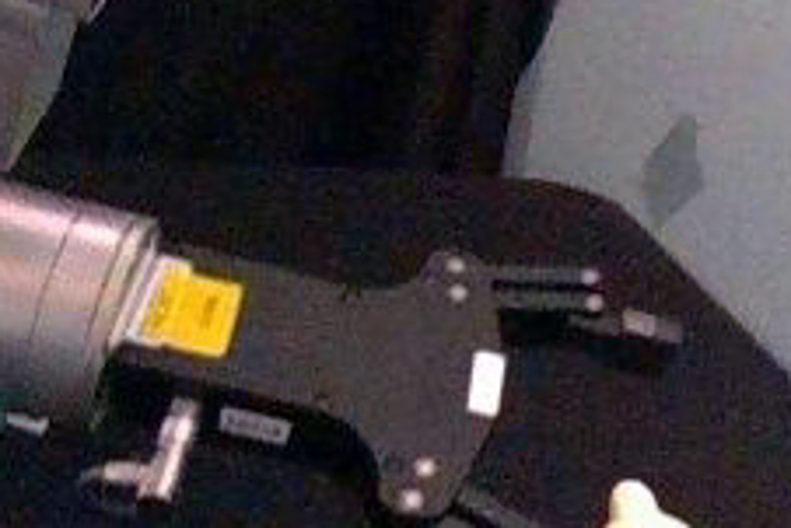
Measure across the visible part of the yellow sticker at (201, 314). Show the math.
Real size ≈ 2.2 cm
Endpoints: (152, 299), (236, 325)
Size in the image = √((236 - 152)² + (325 - 299)²) = 88 px
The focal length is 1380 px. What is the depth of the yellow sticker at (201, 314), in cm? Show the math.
Distance from the camera = focal length · real size / size in the image = 1380 · 2.2 / 88 = 34.5 cm
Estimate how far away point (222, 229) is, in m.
0.730
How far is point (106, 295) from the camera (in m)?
0.334
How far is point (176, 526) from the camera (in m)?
0.485
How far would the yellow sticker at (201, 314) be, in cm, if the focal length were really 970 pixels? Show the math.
Distance from the camera = focal length · real size / size in the image = 970 · 2.2 / 88 = 24.2 cm
